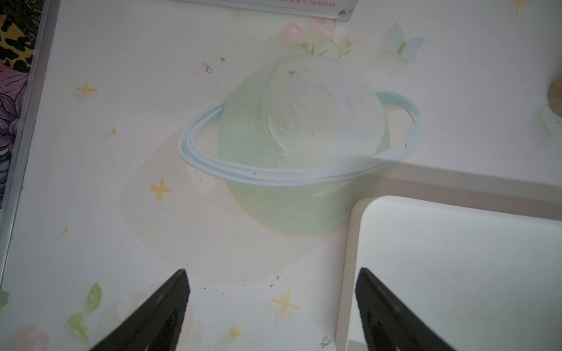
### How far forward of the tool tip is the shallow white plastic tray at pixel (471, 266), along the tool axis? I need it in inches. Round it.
3 in along the approach axis.

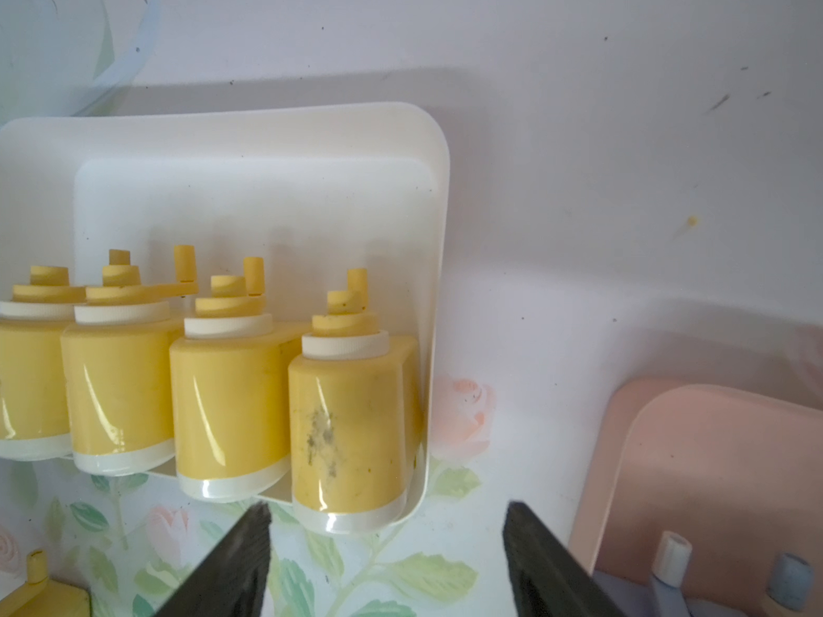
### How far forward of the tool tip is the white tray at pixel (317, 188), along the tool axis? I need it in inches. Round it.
6 in along the approach axis.

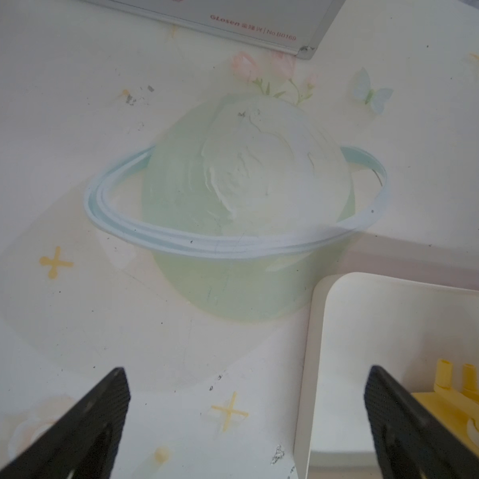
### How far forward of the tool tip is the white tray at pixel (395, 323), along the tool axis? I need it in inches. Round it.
5 in along the approach axis.

